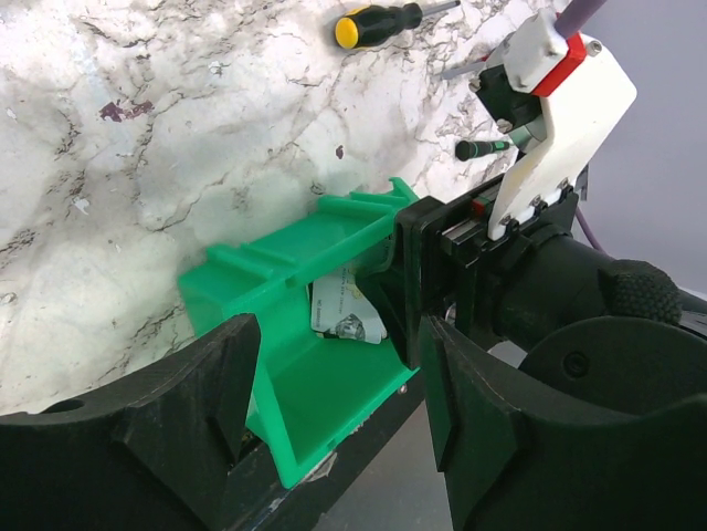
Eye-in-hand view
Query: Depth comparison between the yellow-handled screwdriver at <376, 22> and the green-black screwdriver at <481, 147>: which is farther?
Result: the green-black screwdriver
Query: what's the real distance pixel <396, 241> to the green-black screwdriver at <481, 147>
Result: roughly 28.1 cm
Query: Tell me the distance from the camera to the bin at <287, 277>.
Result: roughly 21.0 cm
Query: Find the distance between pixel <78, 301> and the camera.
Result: roughly 21.4 cm
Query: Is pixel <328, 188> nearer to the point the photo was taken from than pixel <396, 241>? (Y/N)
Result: N
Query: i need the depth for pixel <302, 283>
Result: roughly 21.8 cm
